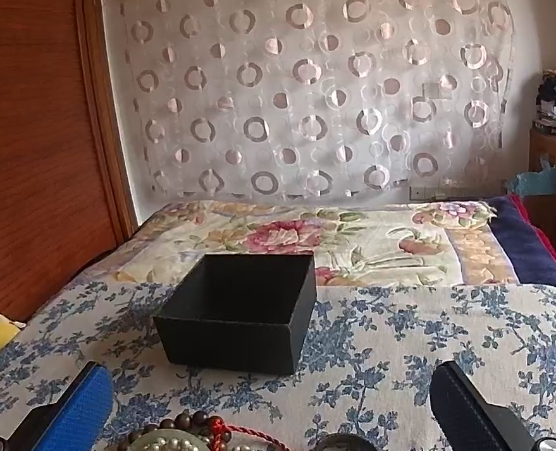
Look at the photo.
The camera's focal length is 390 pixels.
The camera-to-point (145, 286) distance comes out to 51 centimeters.
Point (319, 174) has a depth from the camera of 225 centimeters.
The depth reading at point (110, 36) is 212 centimeters.
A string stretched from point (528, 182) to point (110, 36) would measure 252 centimeters.
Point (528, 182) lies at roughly 158 centimeters from the camera.
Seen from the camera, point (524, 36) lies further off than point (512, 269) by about 74 centimeters.
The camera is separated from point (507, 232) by 117 centimeters.
